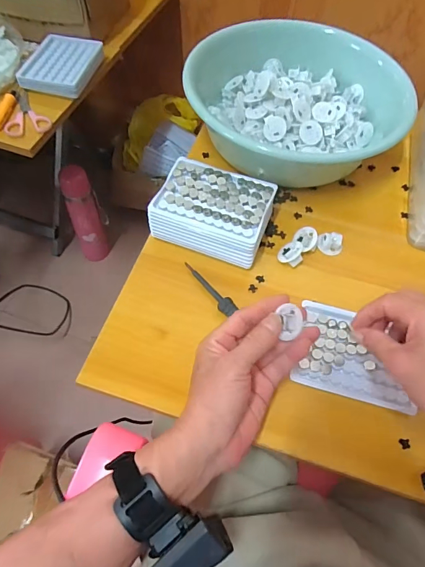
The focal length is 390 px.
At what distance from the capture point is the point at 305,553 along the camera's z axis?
33.7 cm

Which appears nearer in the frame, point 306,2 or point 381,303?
point 381,303

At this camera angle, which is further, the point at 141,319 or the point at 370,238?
the point at 370,238

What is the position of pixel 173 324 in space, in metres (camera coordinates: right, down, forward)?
(-0.043, 0.045, 0.422)

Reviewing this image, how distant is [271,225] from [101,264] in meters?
0.589

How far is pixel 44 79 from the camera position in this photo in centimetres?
55.6

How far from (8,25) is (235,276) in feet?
1.750

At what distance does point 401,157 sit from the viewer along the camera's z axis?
56.0 centimetres

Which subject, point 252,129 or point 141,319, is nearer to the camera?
point 141,319

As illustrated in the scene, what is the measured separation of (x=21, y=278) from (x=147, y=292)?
23.90 inches

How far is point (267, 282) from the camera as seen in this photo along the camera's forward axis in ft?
1.480

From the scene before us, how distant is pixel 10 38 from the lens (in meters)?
0.595

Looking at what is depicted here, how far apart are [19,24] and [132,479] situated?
26.26 inches

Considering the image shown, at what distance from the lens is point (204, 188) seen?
1.467 ft

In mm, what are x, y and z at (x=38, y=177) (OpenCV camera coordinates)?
(-447, -273, 989)

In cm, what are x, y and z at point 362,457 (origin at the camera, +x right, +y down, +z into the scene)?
(14.7, 17.0, 37.7)

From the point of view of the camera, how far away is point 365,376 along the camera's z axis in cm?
40.1

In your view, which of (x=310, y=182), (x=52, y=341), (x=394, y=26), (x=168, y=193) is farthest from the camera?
(x=52, y=341)

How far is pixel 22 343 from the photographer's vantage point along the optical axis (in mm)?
842

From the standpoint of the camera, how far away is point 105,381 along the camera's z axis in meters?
0.382

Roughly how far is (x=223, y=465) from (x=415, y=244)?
0.357m

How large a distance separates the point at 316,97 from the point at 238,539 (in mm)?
534

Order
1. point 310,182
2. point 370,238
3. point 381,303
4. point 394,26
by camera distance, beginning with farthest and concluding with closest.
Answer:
point 394,26
point 310,182
point 370,238
point 381,303
